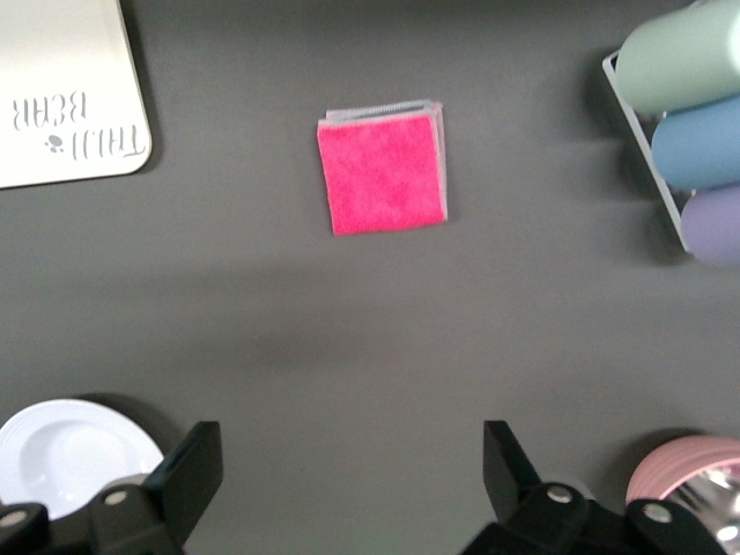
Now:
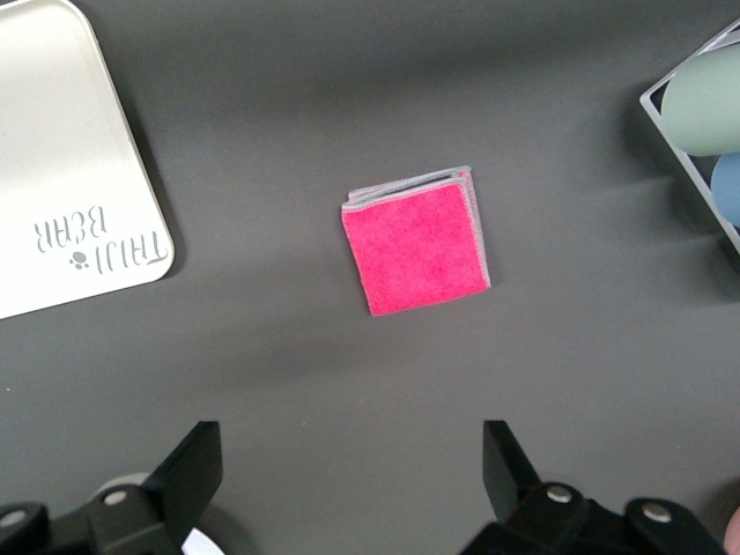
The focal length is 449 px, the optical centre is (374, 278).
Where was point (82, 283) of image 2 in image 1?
[55, 167]
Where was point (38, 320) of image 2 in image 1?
[4, 200]
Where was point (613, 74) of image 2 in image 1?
[581, 36]
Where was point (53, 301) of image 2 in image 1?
[23, 182]
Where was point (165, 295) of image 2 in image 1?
[137, 190]
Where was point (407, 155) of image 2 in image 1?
[386, 84]
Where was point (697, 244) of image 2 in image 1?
[638, 207]
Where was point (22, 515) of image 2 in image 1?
on the gripper
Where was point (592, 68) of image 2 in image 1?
[563, 27]
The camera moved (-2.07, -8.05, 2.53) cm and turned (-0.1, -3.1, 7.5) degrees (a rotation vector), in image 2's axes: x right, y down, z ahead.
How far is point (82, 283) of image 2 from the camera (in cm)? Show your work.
Same point in image 1: (55, 167)
Lens distortion: small
With the camera's turn undone = (55, 167) rotated by (0.1, 3.1, -7.5) degrees = (79, 210)
Shift in y = 210 − 283 = -73 px
Pixels from centre = 210 − 278 = -68 px
Depth = (focal length × move down − pixels from centre × move ahead) ÷ shift = (449 × (-8.05) − (-68) × 2.53) ÷ (-73) = (-3614.45 − (-172.04)) ÷ (-73) = -3442.41 ÷ (-73) = 47.2 cm
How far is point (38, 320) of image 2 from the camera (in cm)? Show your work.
Same point in image 1: (4, 200)
Lens distortion: small
With the camera's turn undone = (4, 200) rotated by (0.1, 3.1, -7.5) degrees = (36, 248)
Shift in y = 248 − 320 = -72 px
Pixels from centre = 248 − 278 = -30 px
Depth = (focal length × move down − pixels from centre × move ahead) ÷ shift = (449 × (-8.05) − (-30) × 2.53) ÷ (-72) = (-3614.45 − (-75.9)) ÷ (-72) = -3538.55 ÷ (-72) = 49.1 cm
